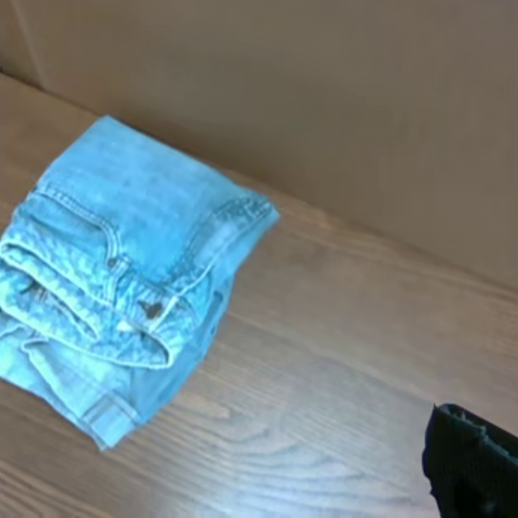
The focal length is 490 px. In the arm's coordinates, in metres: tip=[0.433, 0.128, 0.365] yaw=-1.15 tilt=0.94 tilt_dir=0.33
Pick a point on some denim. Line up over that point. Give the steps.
Denim: pixel (137, 230)
Going straight down, the gripper lands at: (142, 483)
Offset right in the image ≈ -0.019 m
Offset up in the image ≈ 0.220 m
Image right, in the arm's axes = (cos(yaw), sin(yaw)) = (cos(-1.15), sin(-1.15)) = (0.408, -0.913)
Image up, in the arm's axes = (-sin(yaw), cos(yaw)) = (0.913, 0.408)
Move = offset right * image right + offset up * image up = -0.019 * (0.408, -0.913) + 0.220 * (0.913, 0.408) = (0.193, 0.107) m
New position = tip + move = (0.433, 0.128) + (0.193, 0.107) = (0.626, 0.235) m
Length of the move = sqrt(0.193^2 + 0.107^2) = 0.221 m
Lined up to begin with (within 0.02 m)? 0.221 >= 0.02, so no
